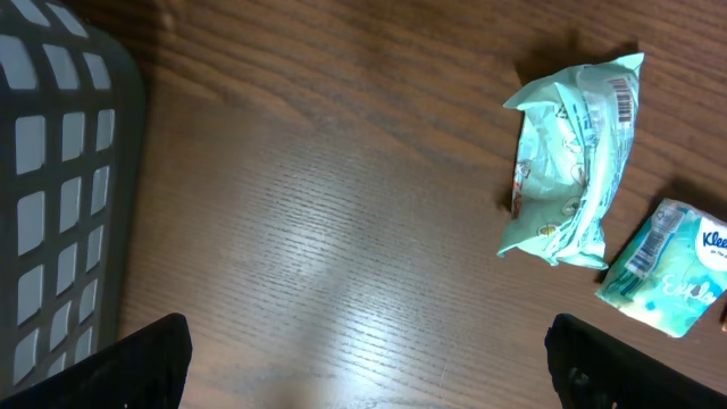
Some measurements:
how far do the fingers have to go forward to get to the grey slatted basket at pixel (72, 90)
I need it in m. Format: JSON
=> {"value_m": 0.094}
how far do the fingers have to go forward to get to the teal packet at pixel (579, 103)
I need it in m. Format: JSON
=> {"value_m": 0.115}
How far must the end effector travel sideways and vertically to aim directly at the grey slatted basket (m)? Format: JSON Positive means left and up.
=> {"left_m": 0.127, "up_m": 0.047}
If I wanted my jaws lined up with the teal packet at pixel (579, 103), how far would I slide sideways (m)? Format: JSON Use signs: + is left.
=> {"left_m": -0.107}
